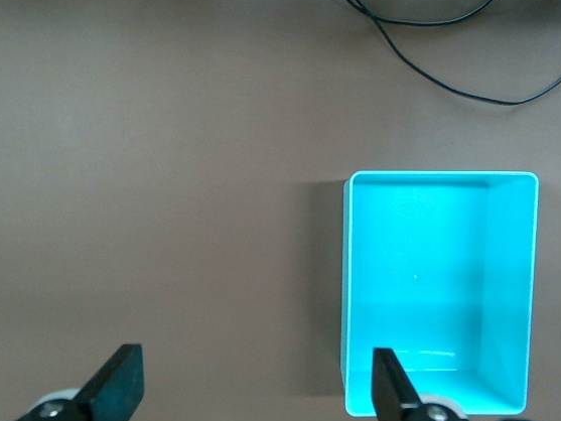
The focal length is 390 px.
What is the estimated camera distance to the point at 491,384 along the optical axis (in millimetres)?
568

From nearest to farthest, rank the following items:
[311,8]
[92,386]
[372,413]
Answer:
[92,386] → [372,413] → [311,8]

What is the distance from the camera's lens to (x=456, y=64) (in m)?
0.57

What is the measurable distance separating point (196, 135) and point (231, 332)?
301 mm

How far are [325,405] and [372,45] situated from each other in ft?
1.81

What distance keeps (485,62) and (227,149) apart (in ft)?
1.33

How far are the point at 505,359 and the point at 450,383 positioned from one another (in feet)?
0.28

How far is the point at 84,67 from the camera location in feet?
1.86

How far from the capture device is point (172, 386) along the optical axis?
59.8 cm

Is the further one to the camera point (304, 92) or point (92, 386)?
point (304, 92)

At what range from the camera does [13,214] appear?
579mm

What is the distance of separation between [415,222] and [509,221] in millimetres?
126

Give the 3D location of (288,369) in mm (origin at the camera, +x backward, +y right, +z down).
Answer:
(-599, 13, 245)

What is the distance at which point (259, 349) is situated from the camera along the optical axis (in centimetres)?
59.6

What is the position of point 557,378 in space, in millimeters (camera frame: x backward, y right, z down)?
(-604, 439, 266)

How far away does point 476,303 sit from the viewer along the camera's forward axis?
1.961ft

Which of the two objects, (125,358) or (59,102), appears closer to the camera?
(125,358)

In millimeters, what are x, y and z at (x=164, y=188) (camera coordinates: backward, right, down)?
(-580, -171, -32)

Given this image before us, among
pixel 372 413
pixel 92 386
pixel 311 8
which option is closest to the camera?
pixel 92 386

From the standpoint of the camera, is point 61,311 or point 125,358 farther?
point 61,311

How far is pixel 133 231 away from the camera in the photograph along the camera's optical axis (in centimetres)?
58.3

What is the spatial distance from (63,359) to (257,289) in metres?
0.31

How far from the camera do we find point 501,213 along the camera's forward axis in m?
0.56
